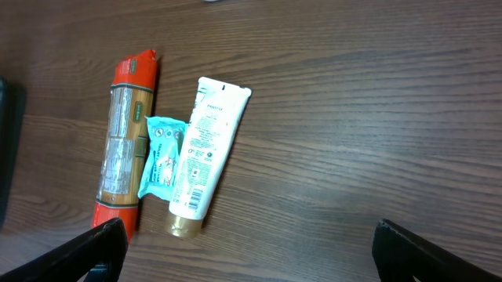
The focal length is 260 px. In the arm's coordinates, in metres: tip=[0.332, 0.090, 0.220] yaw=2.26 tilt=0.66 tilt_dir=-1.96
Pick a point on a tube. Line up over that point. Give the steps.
Tube: pixel (222, 98)
Spot straight below the gripper: (315, 193)
Gap right in the image: about -0.118 m
Gap up in the image: about 0.126 m
Image right, in the arm's axes = (cos(yaw), sin(yaw)) = (cos(2.26), sin(2.26)) = (-0.636, 0.772)
Image up, in the arm's axes = (-sin(yaw), cos(yaw)) = (-0.772, -0.636)
Move = gap right * image right + gap up * image up = -0.118 * (-0.636, 0.772) + 0.126 * (-0.772, -0.636) = (-0.022, -0.171) m
Target = tip + move = (0.332, 0.090) + (-0.022, -0.171) = (0.310, -0.081) m
Distance to move = sqrt((-0.022)^2 + (-0.171)^2) = 0.172 m
Lined up before moving (within 0.02 m)? 0.172 >= 0.02, so no
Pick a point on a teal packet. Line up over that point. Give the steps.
Teal packet: pixel (166, 128)
Spot straight below the gripper: (315, 193)
Gap right in the image: about -0.207 m
Gap up in the image: about 0.090 m
Image right, in the arm's axes = (cos(yaw), sin(yaw)) = (cos(2.26), sin(2.26)) = (-0.636, 0.772)
Image up, in the arm's axes = (-sin(yaw), cos(yaw)) = (-0.772, -0.636)
Move = gap right * image right + gap up * image up = -0.207 * (-0.636, 0.772) + 0.090 * (-0.772, -0.636) = (0.062, -0.217) m
Target = tip + move = (0.332, 0.090) + (0.062, -0.217) = (0.394, -0.127) m
Distance to move = sqrt(0.062^2 + (-0.217)^2) = 0.226 m
Lined up before moving (within 0.02 m)? 0.226 >= 0.02, so no
